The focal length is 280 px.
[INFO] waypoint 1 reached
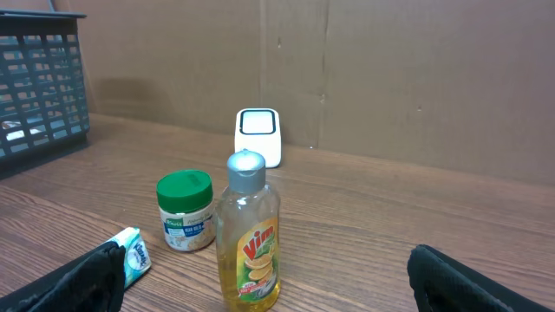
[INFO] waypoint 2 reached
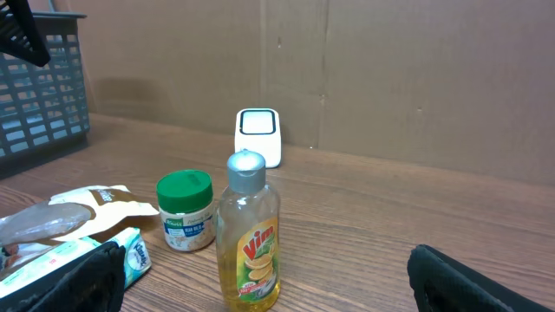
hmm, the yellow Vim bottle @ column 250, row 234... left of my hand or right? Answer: Left.
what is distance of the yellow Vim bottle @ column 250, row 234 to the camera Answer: 231 millimeters.
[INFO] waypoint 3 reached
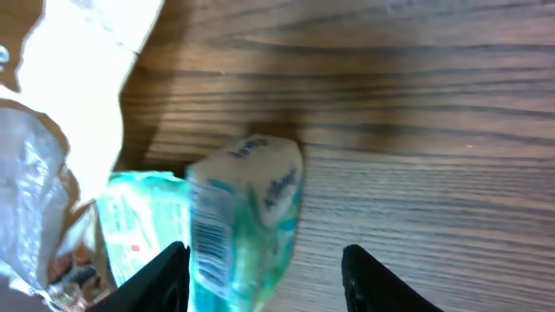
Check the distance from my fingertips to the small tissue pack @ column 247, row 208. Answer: 19 millimeters.
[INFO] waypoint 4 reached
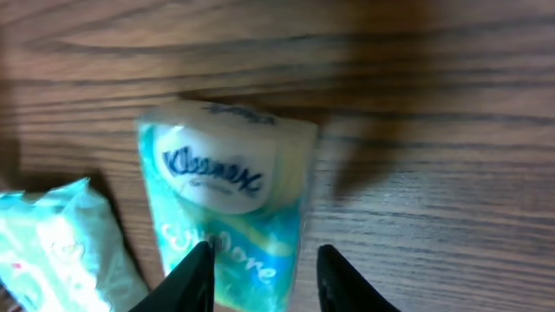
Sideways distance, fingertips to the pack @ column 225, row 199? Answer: Left 15 millimeters.
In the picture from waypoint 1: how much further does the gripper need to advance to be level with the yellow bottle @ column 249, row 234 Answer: 111 millimeters.
